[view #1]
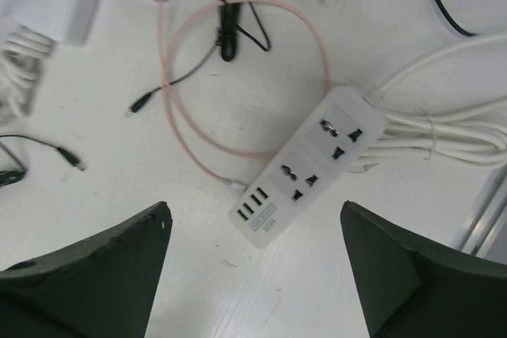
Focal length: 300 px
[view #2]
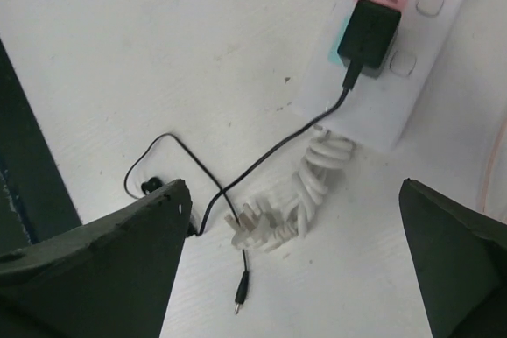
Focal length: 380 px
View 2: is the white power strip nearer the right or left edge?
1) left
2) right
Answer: 2
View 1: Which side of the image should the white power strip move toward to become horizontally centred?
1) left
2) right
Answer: 1
